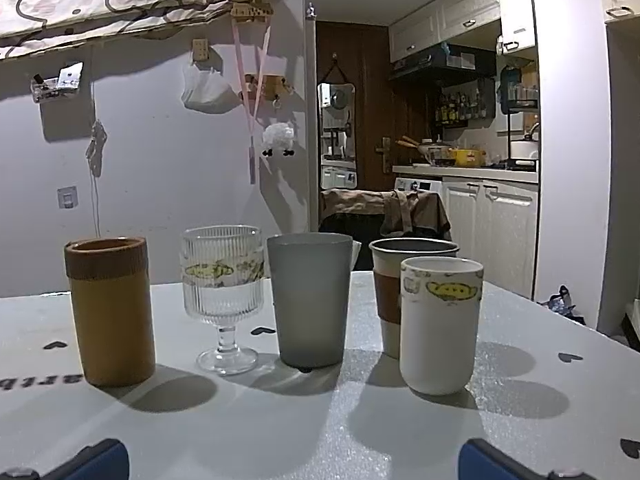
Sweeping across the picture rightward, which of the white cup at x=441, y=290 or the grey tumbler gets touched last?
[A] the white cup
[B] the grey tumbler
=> [A]
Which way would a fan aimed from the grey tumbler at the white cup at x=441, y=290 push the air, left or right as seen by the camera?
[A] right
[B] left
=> [A]
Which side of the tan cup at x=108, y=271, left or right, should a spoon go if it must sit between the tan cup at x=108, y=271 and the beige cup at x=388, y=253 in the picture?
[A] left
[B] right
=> [B]
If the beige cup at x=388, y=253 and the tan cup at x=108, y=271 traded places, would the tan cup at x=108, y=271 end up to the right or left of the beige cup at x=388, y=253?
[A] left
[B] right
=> [B]
